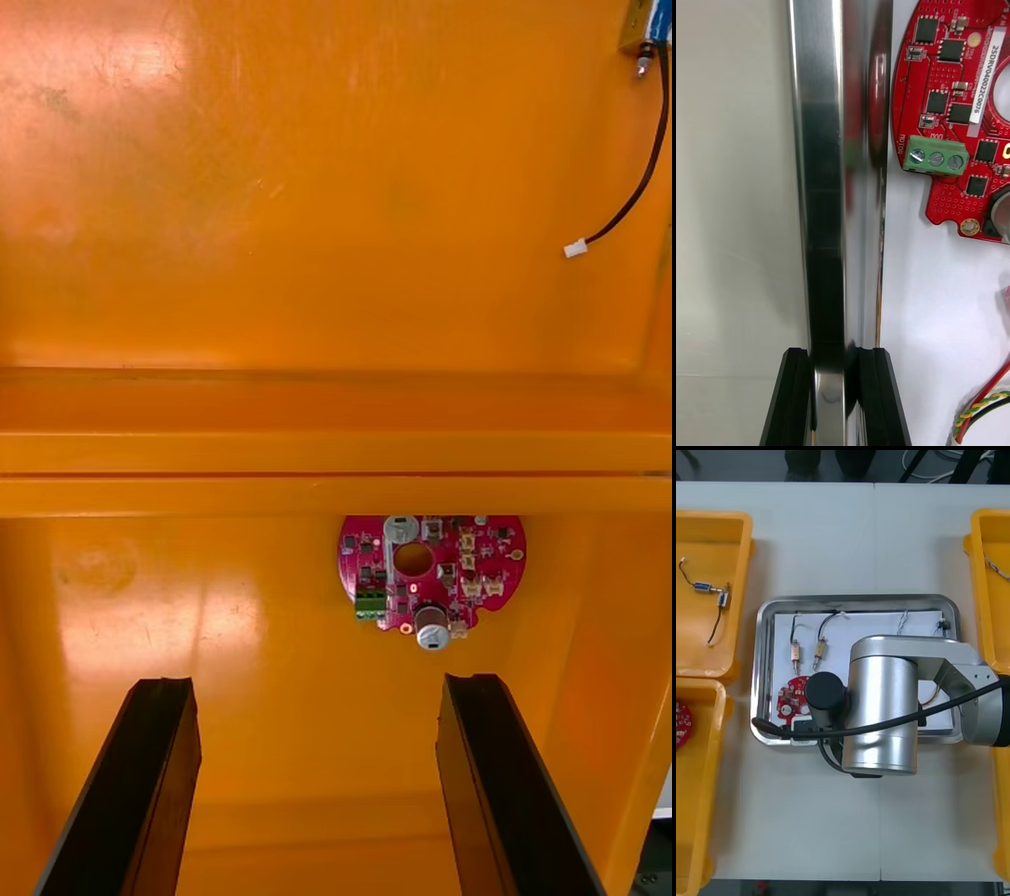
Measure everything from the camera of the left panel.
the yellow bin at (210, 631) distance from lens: 0.286 m
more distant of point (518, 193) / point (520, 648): Point (520, 648)
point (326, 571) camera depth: 0.279 m
